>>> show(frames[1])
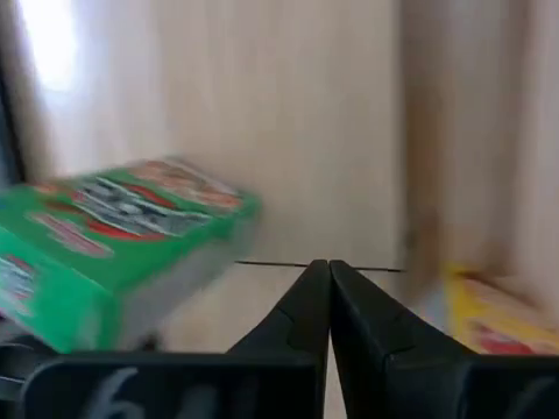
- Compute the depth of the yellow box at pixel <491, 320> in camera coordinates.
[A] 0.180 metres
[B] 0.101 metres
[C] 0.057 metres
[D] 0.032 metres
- A
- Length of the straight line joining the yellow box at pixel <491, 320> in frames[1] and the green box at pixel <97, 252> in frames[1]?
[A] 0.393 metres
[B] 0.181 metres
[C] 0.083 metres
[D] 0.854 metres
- B
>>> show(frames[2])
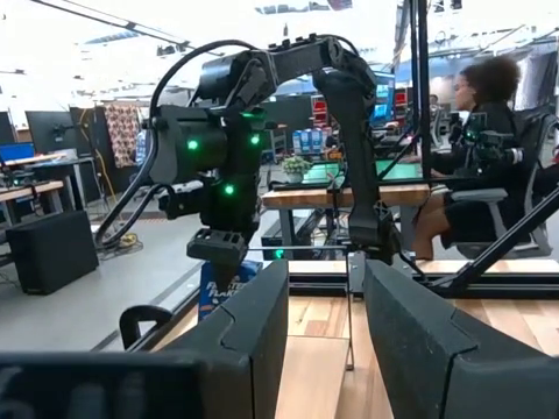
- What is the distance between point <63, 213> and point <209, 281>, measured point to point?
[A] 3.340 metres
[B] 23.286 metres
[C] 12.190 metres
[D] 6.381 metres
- A
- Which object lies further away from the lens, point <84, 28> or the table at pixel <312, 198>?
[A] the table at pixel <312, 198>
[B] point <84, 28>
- B
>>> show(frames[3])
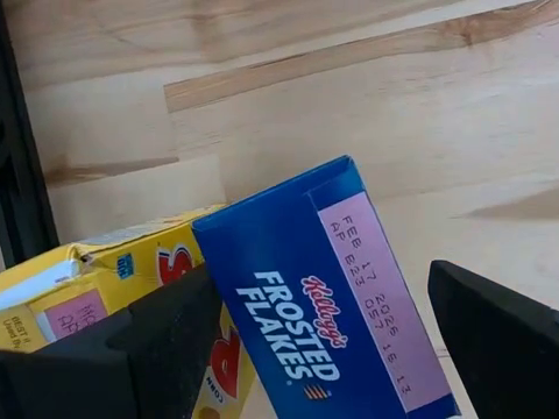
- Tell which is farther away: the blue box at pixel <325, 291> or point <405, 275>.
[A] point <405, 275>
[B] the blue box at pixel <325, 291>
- A
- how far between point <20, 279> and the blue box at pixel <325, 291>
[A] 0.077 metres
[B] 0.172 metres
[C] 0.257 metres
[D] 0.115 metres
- A
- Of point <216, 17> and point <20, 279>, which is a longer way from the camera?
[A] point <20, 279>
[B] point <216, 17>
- B
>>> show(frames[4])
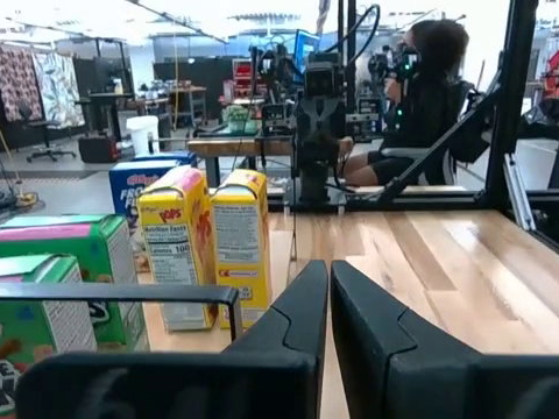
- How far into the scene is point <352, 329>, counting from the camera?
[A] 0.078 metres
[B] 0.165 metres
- A
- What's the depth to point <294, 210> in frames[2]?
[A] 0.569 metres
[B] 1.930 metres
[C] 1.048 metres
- B
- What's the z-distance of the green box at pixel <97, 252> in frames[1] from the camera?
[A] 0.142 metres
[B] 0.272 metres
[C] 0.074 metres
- A
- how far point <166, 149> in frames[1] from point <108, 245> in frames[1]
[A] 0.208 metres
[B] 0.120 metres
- B
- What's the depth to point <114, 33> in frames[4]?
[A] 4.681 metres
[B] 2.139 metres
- A
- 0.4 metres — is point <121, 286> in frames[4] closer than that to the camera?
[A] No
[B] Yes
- B
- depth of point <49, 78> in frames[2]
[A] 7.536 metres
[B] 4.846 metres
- B
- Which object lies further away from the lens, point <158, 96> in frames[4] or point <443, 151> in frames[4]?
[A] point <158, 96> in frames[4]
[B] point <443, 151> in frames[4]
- A
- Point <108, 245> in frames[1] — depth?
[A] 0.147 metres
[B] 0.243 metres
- A
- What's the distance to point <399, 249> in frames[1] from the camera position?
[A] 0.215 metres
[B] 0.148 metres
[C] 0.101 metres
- A
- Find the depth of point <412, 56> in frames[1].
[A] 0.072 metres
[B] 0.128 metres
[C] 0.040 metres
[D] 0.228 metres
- D
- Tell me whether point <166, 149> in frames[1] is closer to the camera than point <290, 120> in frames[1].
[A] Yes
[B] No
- B
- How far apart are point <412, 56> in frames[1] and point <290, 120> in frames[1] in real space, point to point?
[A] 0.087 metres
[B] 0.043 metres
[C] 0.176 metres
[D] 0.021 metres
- A
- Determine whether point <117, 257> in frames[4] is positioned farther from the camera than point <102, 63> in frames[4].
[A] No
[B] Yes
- A
